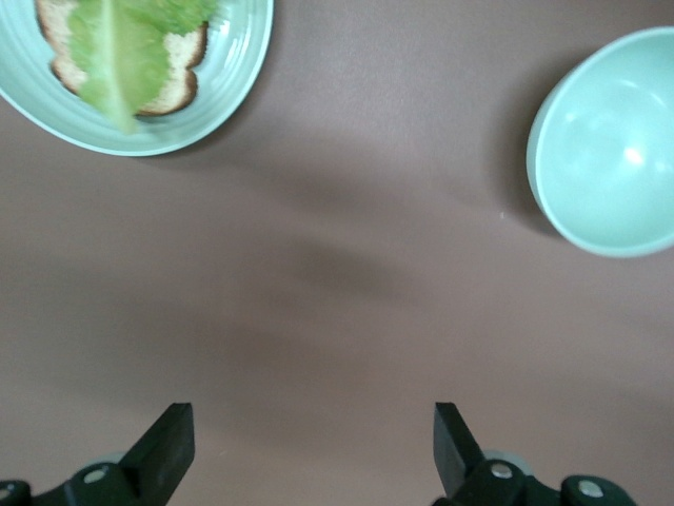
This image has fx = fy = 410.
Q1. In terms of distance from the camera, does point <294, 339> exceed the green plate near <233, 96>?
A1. Yes.

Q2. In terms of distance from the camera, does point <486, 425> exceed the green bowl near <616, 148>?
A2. Yes.

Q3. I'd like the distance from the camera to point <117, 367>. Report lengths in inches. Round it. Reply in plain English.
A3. The distance from the camera to point <117, 367> is 14 in.

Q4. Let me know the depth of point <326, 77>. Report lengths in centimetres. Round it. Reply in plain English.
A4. The depth of point <326, 77> is 28 cm.

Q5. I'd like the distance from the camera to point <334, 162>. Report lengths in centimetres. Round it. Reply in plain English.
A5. In this image, the depth of point <334, 162> is roughly 30 cm.

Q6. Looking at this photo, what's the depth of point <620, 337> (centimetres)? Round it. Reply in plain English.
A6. Point <620, 337> is at a depth of 35 cm.

